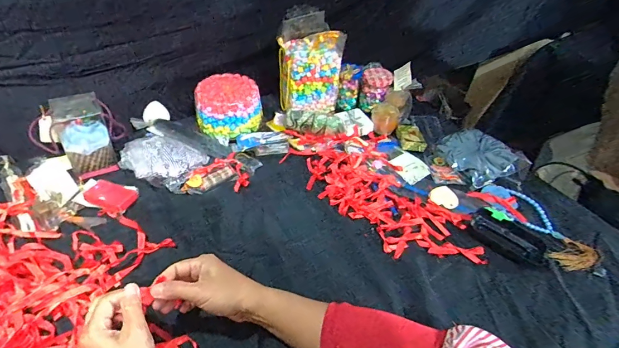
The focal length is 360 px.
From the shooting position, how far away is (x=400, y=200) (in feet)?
2.03

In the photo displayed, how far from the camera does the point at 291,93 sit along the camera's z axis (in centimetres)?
75.6

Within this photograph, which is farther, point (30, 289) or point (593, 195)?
point (593, 195)

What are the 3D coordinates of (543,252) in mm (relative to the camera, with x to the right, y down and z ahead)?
(364, 123, 563)

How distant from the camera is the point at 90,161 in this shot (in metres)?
0.60

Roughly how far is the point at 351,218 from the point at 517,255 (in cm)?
26.1

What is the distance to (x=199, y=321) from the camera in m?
0.43

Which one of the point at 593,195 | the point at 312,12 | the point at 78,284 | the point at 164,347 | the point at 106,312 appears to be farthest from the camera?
the point at 593,195

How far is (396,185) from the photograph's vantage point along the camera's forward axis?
64.7 cm

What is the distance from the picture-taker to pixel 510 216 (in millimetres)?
612

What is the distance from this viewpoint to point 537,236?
1.944 feet

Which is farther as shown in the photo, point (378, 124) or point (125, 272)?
point (378, 124)

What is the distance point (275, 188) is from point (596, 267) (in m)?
0.52

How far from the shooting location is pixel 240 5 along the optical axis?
75.2 cm

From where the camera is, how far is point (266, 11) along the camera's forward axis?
0.82 metres

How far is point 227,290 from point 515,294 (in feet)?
1.31

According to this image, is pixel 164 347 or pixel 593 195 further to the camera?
pixel 593 195

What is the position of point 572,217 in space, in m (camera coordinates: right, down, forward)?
(0.452, 0.074, 0.624)

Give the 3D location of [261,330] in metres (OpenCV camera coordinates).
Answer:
(-0.059, 0.190, 0.430)

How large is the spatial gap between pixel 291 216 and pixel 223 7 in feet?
1.51

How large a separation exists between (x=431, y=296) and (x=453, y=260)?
0.249 ft

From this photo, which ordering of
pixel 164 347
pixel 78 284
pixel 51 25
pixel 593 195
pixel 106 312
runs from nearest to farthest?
pixel 106 312
pixel 164 347
pixel 78 284
pixel 51 25
pixel 593 195

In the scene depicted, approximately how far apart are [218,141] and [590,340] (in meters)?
0.65
